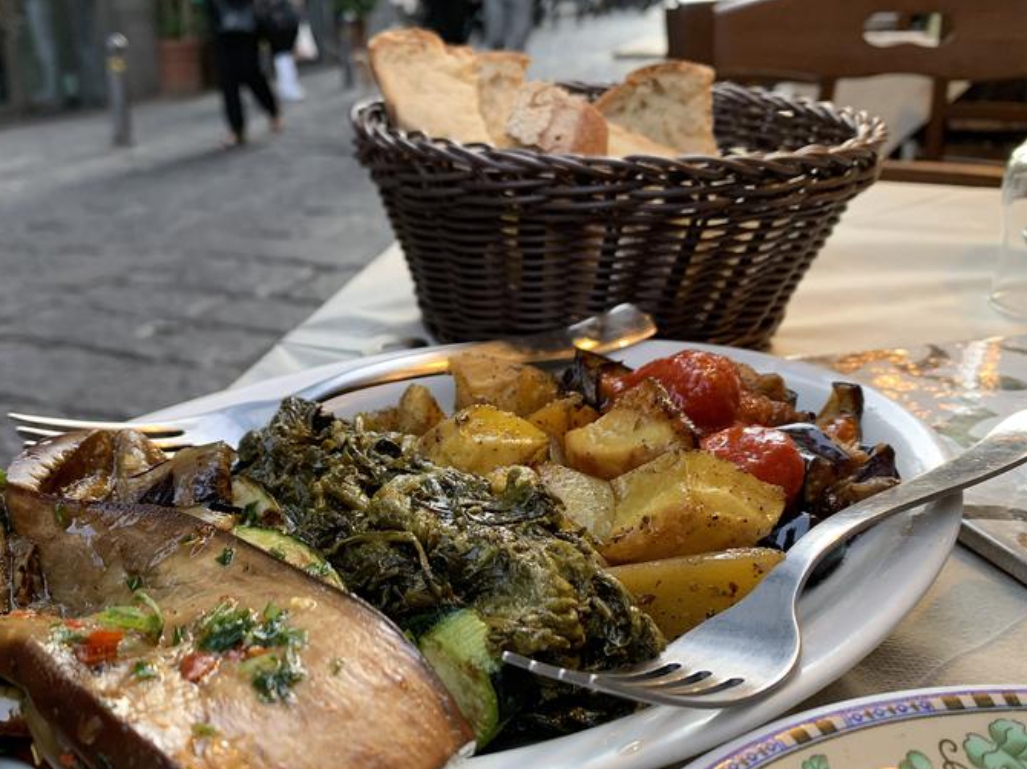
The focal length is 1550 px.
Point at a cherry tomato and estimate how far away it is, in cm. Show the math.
Pixel: (695, 386)
Edges: (624, 376), (739, 400)
Apparent size = √((739 − 624)² + (400 − 376)²) = 117 px
Physical size ≈ 3.4 cm
Distance from the camera = focal length × physical size ÷ apparent size = 1550 × 3.4 ÷ 117 = 45.0 cm
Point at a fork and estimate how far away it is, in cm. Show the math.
Pixel: (360, 377)
Edges: (29, 441), (655, 322)
Apparent size = √((655 − 29)² + (441 − 322)²) = 637 px
Physical size ≈ 20.3 cm
Distance from the camera = focal length × physical size ÷ apparent size = 1550 × 20.3 ÷ 637 = 49.4 cm
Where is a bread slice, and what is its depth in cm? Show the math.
Pixel: (666, 106)
Edges: (604, 92), (713, 117)
Apparent size = √((713 − 604)² + (117 − 92)²) = 112 px
Physical size ≈ 4.6 cm
Distance from the camera = focal length × physical size ÷ apparent size = 1550 × 4.6 ÷ 112 = 63.7 cm
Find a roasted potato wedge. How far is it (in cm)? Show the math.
Pixel: (689, 509)
Edges: (613, 520), (784, 495)
Apparent size = √((784 − 613)² + (520 − 495)²) = 173 px
Physical size ≈ 4.3 cm
Distance from the camera = focal length × physical size ÷ apparent size = 1550 × 4.3 ÷ 173 = 38.5 cm
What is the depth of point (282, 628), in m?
0.32
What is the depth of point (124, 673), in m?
0.31
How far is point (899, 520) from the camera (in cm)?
39.0
